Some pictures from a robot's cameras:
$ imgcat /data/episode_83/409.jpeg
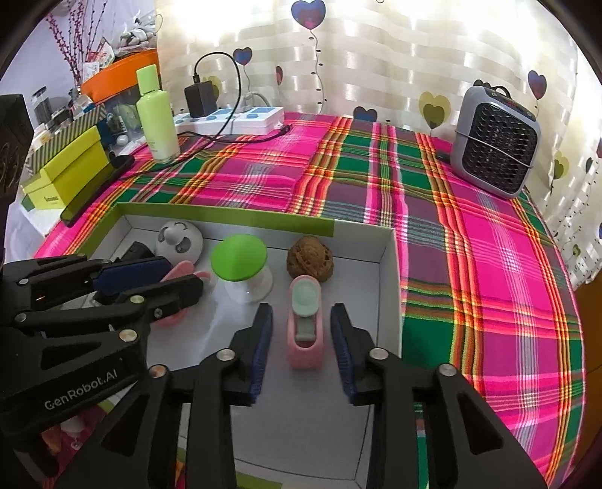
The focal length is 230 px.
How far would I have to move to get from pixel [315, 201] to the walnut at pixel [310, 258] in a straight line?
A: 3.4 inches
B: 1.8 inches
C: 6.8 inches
A
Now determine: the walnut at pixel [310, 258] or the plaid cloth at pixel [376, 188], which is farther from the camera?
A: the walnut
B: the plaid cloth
B
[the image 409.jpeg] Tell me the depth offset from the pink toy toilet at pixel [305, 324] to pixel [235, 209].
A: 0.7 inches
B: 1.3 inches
B
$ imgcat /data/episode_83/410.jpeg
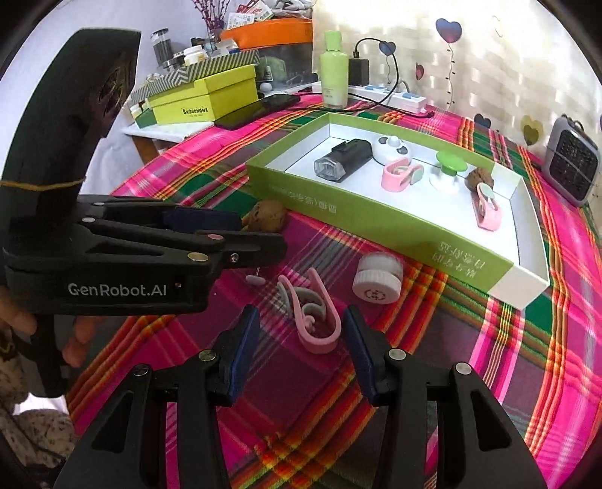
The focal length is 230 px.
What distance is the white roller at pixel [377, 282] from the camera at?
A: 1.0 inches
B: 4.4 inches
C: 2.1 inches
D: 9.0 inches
B
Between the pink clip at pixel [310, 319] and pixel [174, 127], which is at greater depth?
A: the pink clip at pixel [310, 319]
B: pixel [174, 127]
B
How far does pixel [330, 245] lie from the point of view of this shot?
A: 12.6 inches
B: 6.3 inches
B
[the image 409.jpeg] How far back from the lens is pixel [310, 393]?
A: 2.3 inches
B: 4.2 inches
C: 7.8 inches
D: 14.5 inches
B
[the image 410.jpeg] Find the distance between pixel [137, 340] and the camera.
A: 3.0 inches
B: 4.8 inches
B
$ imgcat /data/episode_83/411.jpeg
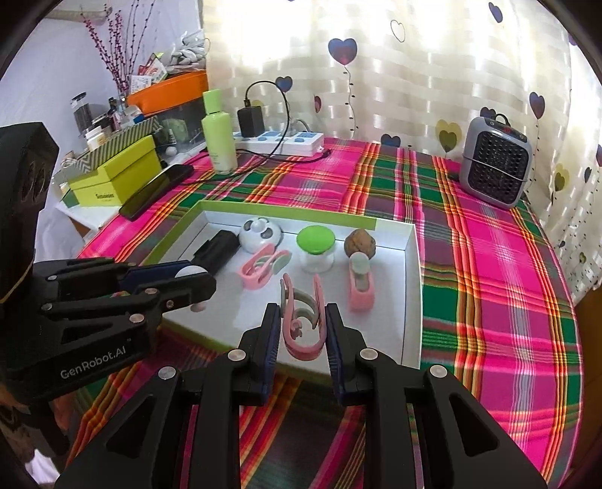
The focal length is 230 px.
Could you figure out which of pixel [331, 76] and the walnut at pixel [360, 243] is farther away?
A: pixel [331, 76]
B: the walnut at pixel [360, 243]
A
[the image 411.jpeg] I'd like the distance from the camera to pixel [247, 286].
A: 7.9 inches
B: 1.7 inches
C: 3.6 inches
A
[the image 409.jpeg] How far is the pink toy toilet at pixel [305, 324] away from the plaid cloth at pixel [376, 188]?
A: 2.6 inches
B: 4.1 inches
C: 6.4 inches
C
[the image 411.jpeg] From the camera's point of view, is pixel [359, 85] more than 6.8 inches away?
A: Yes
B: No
A
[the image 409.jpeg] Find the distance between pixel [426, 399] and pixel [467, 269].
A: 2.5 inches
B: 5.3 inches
B
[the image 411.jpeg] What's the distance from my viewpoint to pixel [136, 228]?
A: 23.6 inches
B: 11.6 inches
B
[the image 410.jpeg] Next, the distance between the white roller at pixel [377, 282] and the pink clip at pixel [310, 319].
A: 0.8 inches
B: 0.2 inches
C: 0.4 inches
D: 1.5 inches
D
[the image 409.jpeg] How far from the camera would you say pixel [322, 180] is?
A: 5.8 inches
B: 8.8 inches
B
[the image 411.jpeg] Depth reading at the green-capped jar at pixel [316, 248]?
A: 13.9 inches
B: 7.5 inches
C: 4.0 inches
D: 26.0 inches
B
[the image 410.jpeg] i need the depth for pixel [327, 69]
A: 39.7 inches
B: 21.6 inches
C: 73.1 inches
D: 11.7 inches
D
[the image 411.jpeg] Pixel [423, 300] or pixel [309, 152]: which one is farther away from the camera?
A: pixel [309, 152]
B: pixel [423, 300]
A
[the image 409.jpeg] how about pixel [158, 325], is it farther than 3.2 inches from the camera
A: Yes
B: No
A
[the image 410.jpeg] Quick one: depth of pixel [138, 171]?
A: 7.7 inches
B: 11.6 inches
B
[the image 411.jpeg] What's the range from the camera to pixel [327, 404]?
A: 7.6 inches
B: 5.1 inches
B
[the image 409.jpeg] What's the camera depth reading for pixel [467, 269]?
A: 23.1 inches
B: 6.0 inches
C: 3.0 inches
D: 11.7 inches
B
